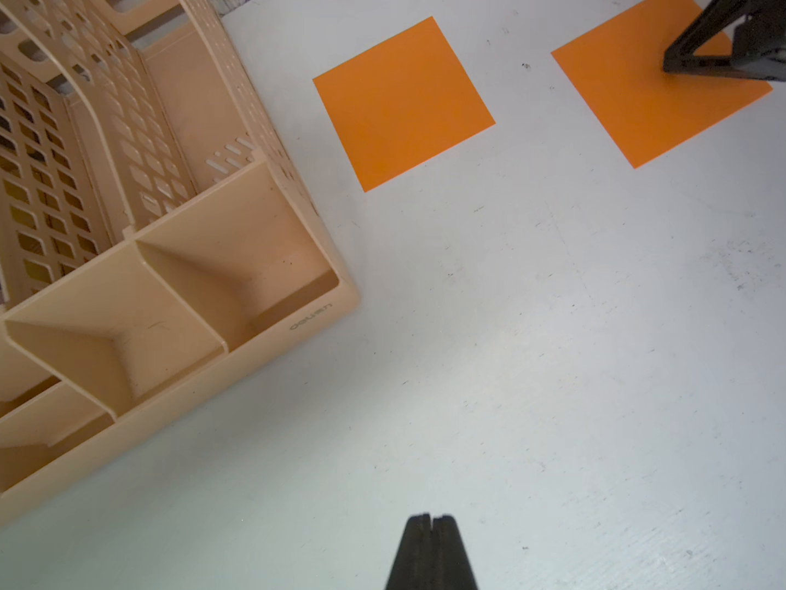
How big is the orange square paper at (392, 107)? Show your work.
Physical span ≈ 11.8 cm
Edges: (338, 136), (463, 70)
Span in pixels = √((463 - 338)² + (136 - 70)²) = 141 px
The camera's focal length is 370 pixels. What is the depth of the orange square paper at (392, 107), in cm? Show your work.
Distance = focal length · physical span / span in pixels = 370 · 11.8 / 141 = 31.0 cm
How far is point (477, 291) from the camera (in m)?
0.27
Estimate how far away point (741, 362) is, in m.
0.24
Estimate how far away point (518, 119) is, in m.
0.30
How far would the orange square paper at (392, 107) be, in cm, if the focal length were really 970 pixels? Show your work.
Distance = focal length · physical span / span in pixels = 970 · 11.8 / 141 = 81.2 cm
